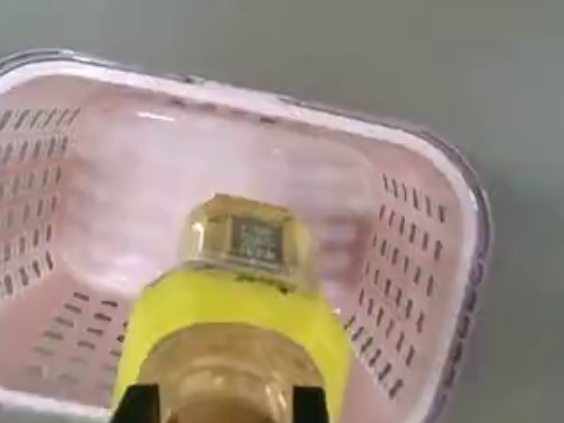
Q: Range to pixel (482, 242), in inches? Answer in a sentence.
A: Pixel (482, 242) has a depth from the camera of 15.0 inches.
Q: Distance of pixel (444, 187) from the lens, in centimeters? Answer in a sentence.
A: From where the picture was taken, pixel (444, 187) is about 38.6 centimeters away.
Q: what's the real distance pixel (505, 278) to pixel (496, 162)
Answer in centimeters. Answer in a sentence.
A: Going straight from pixel (505, 278) to pixel (496, 162) covers 9.6 centimeters.
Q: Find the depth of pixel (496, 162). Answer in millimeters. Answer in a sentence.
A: From the viewpoint of this photo, pixel (496, 162) is 552 millimeters away.
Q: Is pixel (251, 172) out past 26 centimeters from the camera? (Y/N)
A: Y
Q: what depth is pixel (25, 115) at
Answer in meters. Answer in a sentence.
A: In camera coordinates, pixel (25, 115) has a depth of 0.408 meters.
